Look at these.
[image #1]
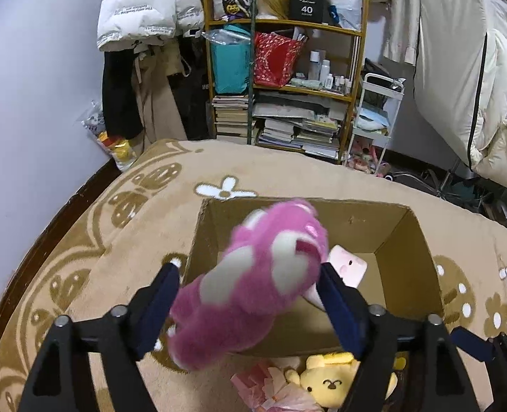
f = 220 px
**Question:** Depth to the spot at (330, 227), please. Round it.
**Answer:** Depth: 10 inches.

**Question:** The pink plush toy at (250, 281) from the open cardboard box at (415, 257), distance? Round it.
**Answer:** 8 inches

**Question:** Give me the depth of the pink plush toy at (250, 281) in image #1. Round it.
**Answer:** It's roughly 4 inches from the lens.

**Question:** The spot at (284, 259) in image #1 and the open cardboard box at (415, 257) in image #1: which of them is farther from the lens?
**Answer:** It would be the open cardboard box at (415, 257) in image #1.

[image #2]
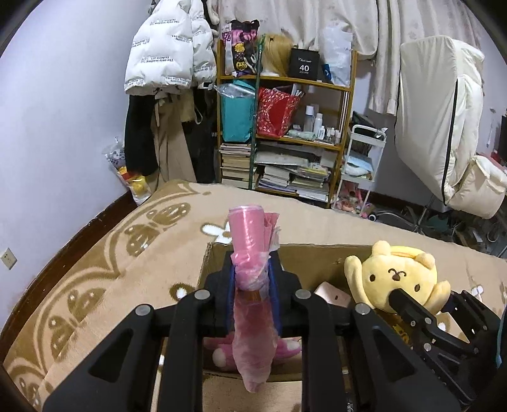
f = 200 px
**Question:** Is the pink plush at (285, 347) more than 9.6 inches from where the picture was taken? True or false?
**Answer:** False

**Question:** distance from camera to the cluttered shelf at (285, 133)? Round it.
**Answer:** Estimated at 39 inches.

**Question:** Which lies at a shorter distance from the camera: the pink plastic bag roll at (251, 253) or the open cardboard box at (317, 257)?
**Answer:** The pink plastic bag roll.

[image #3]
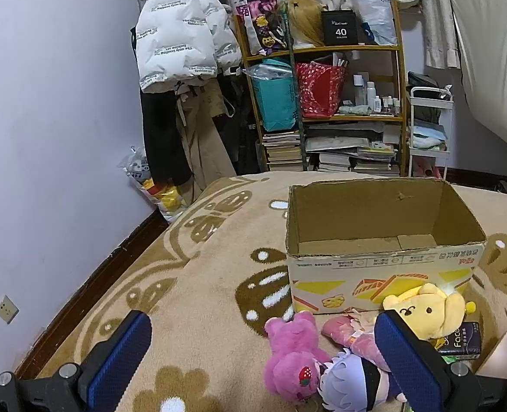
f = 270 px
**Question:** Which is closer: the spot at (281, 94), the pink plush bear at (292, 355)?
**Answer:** The nearer one is the pink plush bear at (292, 355).

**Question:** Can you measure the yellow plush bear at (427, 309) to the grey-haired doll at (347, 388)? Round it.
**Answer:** Around 5 inches, point to point.

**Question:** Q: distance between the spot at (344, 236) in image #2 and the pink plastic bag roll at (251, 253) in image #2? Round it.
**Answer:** Around 14 inches.

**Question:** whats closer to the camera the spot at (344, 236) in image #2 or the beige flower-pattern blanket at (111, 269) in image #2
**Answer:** I'd say the beige flower-pattern blanket at (111, 269) in image #2.

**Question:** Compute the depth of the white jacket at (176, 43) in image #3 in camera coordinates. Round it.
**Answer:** Close to 32 inches.

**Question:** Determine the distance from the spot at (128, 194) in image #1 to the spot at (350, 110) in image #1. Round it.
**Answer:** Roughly 38 inches.

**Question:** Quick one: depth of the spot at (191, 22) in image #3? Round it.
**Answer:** Its depth is about 32 inches.

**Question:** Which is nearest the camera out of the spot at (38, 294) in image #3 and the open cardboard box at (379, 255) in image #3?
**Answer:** It looks like the open cardboard box at (379, 255) in image #3 is nearer.

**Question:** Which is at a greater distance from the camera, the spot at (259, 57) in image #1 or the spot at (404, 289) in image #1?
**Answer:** That would be the spot at (259, 57) in image #1.

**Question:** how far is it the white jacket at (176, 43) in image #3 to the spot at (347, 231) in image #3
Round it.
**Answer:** My estimate is 34 inches.

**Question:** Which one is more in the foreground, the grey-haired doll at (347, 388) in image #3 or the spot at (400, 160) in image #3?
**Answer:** It's the grey-haired doll at (347, 388) in image #3.

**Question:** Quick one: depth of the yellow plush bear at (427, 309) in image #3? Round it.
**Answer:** The yellow plush bear at (427, 309) in image #3 sits about 9 inches away.

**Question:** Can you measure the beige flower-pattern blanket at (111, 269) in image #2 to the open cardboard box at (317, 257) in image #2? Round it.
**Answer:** They're about 15 inches apart.

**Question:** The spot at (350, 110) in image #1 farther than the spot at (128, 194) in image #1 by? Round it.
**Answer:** Roughly 19 inches farther from the camera.

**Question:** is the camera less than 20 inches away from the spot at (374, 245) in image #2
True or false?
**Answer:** True

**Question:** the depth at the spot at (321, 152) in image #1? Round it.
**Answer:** Roughly 42 inches from the viewpoint.

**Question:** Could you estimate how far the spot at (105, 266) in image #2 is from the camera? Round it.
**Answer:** Roughly 12 inches from the viewpoint.

